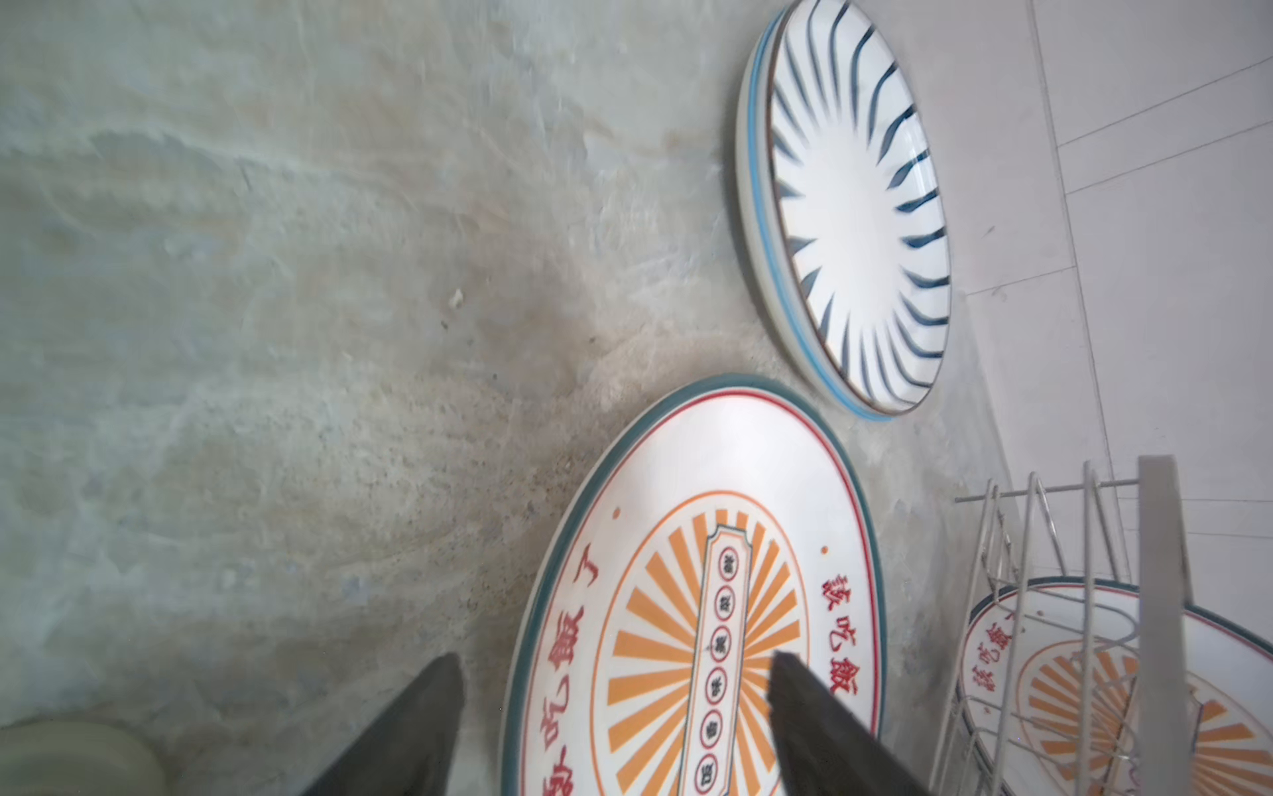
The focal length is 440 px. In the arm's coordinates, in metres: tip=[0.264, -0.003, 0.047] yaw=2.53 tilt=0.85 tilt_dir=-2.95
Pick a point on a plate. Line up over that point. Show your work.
Plate: at (709, 565)
Spot straight below the gripper: (548, 645)
Gap right in the image ≈ 0.076 m
Gap up in the image ≈ 0.008 m
Image right, in the arm's axes = (cos(yaw), sin(yaw)) = (cos(2.53), sin(2.53)) = (-0.819, 0.574)
Image up, in the arm's axes = (-sin(yaw), cos(yaw)) = (-0.574, -0.819)
Move = gap right * image right + gap up * image up = 0.076 * (-0.819, 0.574) + 0.008 * (-0.574, -0.819) = (-0.067, 0.037) m
New position = tip + move = (0.264, -0.003) + (-0.067, 0.037) = (0.197, 0.034) m
Distance to move = sqrt((-0.067)^2 + 0.037^2) = 0.077 m
Lined up before moving (within 0.02 m)? 0.077 >= 0.02, so no
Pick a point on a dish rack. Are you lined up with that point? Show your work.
Dish rack: at (988, 747)
Spot straight below the gripper: (548, 645)
Gap right in the image ≈ 0.292 m
Gap up in the image ≈ -0.114 m
Image right, in the arm's axes = (cos(yaw), sin(yaw)) = (cos(2.53), sin(2.53)) = (-0.819, 0.574)
Image up, in the arm's axes = (-sin(yaw), cos(yaw)) = (-0.574, -0.819)
Move = gap right * image right + gap up * image up = 0.292 * (-0.819, 0.574) + (-0.114) * (-0.574, -0.819) = (-0.174, 0.261) m
New position = tip + move = (0.264, -0.003) + (-0.174, 0.261) = (0.090, 0.258) m
Distance to move = sqrt((-0.174)^2 + 0.261^2) = 0.314 m
Lined up (within 0.02 m)? 0.314 >= 0.02, so no
